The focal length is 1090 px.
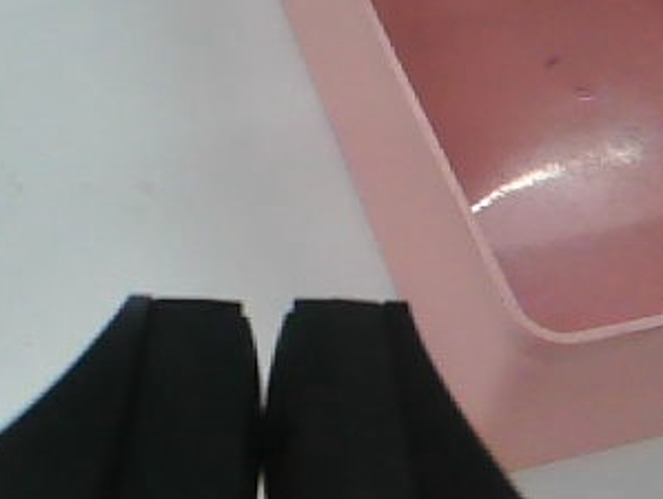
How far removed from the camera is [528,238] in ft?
1.419

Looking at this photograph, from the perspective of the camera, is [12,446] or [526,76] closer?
[12,446]

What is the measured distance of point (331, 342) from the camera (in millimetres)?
105

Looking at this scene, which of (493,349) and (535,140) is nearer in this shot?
(493,349)

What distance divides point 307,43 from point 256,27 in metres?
0.036

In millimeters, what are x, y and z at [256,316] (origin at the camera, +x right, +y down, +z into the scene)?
(-27, 24, 393)

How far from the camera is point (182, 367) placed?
0.328 ft

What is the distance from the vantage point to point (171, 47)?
472 mm

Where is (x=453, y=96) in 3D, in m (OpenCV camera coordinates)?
(0.053, -0.066, 0.473)

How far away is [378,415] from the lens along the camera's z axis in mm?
95

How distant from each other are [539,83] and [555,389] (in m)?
0.194

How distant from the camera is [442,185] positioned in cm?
32.0

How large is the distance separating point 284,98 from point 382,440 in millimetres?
378

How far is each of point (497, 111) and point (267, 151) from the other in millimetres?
102

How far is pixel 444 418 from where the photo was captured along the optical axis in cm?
9.5

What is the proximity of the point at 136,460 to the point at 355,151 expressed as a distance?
33.7cm

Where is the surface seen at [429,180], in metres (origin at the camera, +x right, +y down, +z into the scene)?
(0.029, -0.021, 0.332)

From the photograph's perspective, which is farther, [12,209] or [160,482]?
[12,209]

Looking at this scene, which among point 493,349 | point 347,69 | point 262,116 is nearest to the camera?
point 493,349

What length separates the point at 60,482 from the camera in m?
0.080

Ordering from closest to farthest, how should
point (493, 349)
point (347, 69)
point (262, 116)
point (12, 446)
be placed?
point (12, 446)
point (493, 349)
point (347, 69)
point (262, 116)

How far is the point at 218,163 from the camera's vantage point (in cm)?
43.7

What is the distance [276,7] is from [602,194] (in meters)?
0.165
